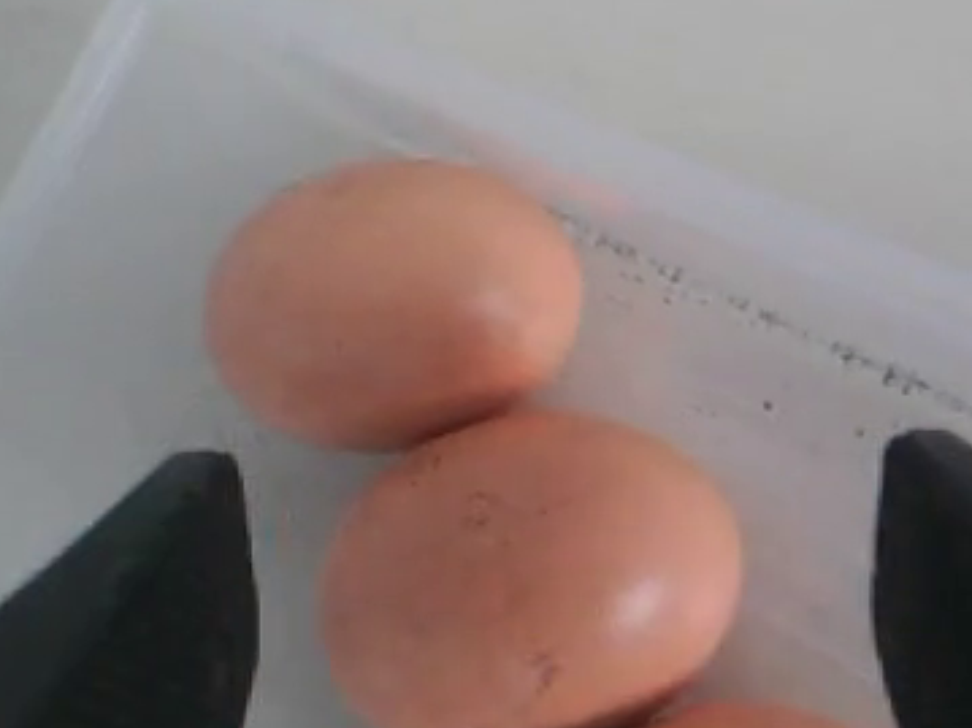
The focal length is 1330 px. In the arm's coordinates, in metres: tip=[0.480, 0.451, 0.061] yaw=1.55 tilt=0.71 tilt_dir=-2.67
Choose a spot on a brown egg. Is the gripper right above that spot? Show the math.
Brown egg: at (532, 580)
Going straight down, the gripper lands at: (670, 540)
Error right in the image ≈ -0.017 m
Error up in the image ≈ -0.005 m
Image right, in the arm's axes = (cos(yaw), sin(yaw)) = (cos(1.55), sin(1.55)) = (0.021, 1.000)
Image up, in the arm's axes = (-sin(yaw), cos(yaw)) = (-1.000, 0.021)
Move = error right × image right + error up × image up = -0.017 × (0.021, 1.000) + (-0.005) × (-1.000, 0.021) = (0.005, -0.017) m
Target = tip + move = (0.480, 0.451) + (0.005, -0.017) = (0.485, 0.434) m
Distance to move = √(0.005² + (-0.017)²) = 0.018 m
Lined up (within 0.02 m)? 0.018 < 0.02, so yes
